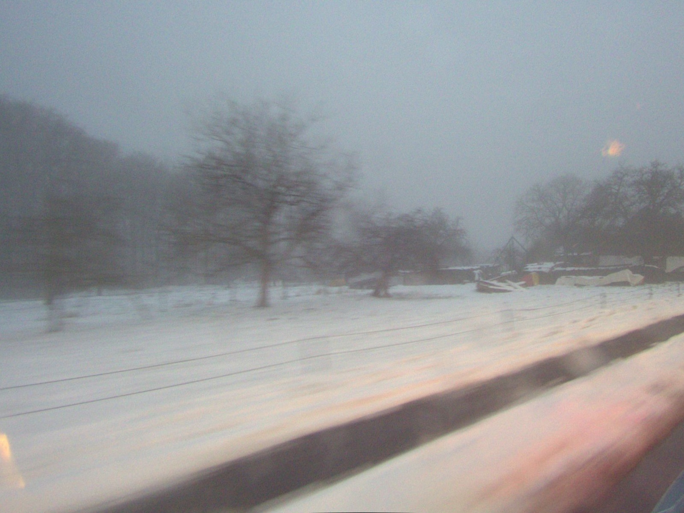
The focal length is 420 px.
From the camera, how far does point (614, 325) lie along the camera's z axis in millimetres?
7522

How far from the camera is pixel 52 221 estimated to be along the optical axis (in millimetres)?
12464

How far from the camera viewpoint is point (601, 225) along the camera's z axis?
119 feet

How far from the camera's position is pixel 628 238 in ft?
115

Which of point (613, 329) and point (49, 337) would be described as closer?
point (613, 329)

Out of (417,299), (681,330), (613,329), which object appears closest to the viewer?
(613,329)

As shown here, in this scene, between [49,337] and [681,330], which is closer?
[681,330]

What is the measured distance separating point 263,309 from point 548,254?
137ft

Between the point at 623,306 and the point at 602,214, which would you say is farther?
the point at 602,214

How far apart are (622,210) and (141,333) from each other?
37.7 metres

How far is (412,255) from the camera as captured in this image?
23.2 meters

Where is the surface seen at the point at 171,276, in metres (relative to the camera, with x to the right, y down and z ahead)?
(-6.68, 0.76, 17.08)

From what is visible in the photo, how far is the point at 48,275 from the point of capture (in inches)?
485

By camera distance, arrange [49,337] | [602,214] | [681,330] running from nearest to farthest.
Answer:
[681,330] < [49,337] < [602,214]

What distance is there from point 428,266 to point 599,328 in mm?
15413

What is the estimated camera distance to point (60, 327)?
13.4 metres

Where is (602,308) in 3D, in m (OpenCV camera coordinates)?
(6.23, 1.19, 9.85)

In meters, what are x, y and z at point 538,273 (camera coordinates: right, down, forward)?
(16.26, 1.34, 34.15)

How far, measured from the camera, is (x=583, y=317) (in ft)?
26.3

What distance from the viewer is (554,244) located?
142 feet

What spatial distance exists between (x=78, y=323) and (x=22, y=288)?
242cm

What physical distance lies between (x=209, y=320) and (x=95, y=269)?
11.3 feet

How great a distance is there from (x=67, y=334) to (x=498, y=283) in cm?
2182
